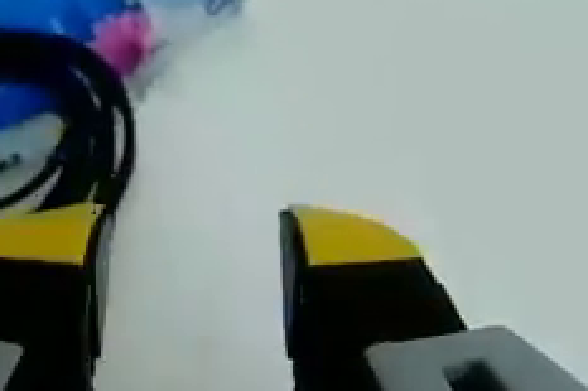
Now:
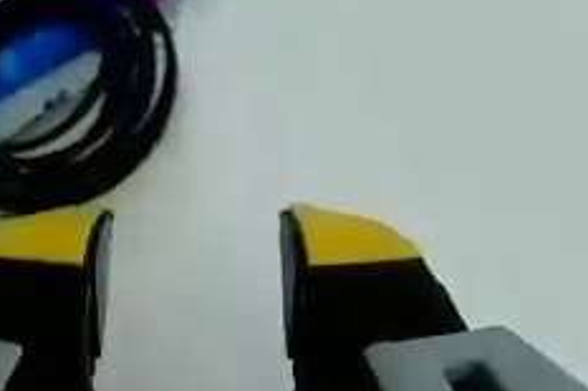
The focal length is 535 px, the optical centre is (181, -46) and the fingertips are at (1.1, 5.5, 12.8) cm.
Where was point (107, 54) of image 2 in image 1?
[69, 119]
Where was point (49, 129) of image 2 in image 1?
out of view
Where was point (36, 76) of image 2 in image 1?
out of view
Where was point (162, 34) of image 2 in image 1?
[123, 111]
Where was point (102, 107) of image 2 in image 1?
[57, 179]
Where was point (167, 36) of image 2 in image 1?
[128, 114]
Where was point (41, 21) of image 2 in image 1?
[4, 75]
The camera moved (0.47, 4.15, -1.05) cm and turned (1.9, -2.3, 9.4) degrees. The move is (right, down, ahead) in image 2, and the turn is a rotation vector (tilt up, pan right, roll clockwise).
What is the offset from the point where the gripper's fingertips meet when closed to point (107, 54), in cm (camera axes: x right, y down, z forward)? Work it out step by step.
Same point in image 1: (69, 119)
Lens distortion: too large to triangulate
Estimated depth: about 20.5 cm
Right of the camera = (x - centre x) * depth / focal length = (107 - 181) * 20.5 / 535 = -2.8 cm
Down from the camera = (y - centre y) * depth / focal length = (54 - (-46)) * 20.5 / 535 = 3.8 cm
Offset = (right, down, depth) - fingertips = (-2.8, 3.8, 20.5) - (1.1, 5.5, 12.8) = (-3.9, -1.7, 7.7) cm
Between the fingers? no
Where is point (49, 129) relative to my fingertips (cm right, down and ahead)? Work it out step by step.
Same point in image 1: out of view, so can't triangulate
Estimated depth: about 19.9 cm
Right of the camera: about -5.3 cm
Down from the camera: about 6.9 cm
Offset = (right, down, depth) - fingertips = (-5.3, 6.9, 19.9) - (1.1, 5.5, 12.8) = (-6.4, 1.4, 7.1) cm
Between the fingers? no
